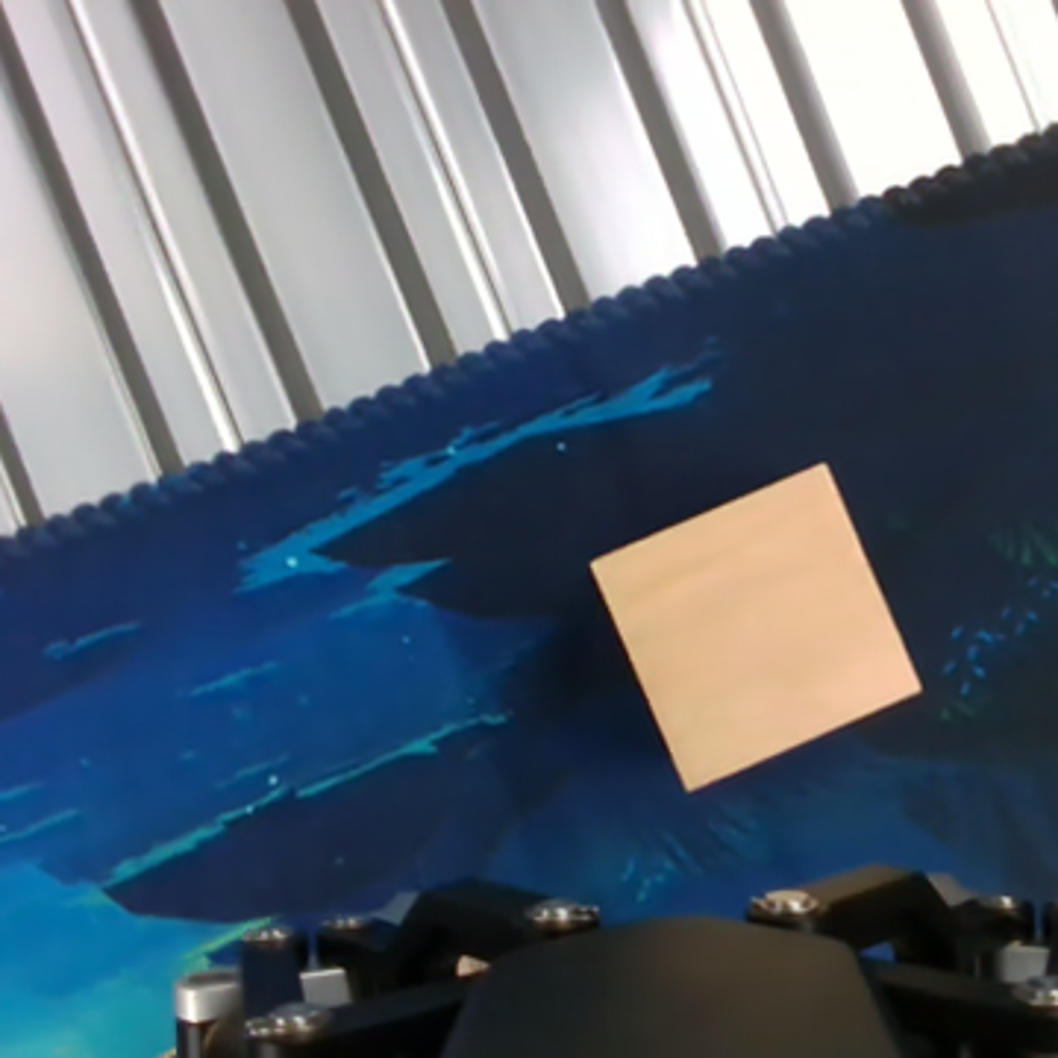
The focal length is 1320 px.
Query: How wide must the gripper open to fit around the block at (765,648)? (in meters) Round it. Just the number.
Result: 0.06
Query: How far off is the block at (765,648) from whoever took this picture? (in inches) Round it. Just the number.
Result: 12
